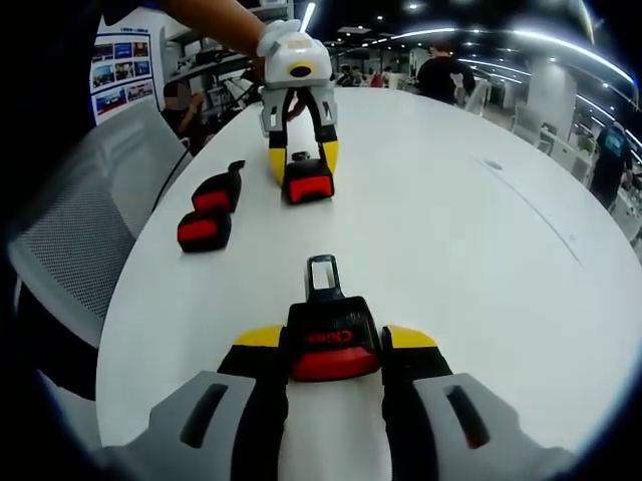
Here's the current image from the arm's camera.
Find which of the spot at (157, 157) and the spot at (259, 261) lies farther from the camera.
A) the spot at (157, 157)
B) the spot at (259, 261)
A)
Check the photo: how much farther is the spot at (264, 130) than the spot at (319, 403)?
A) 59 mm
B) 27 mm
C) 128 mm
C)
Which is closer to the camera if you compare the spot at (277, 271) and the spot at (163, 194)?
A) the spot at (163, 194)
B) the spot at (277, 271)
B)
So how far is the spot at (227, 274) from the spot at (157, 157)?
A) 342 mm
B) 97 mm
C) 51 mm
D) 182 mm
A)
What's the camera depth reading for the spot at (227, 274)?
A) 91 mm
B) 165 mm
B)
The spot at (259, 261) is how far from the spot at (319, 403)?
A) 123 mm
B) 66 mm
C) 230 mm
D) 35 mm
A)
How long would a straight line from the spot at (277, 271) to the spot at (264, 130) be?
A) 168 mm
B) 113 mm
A)
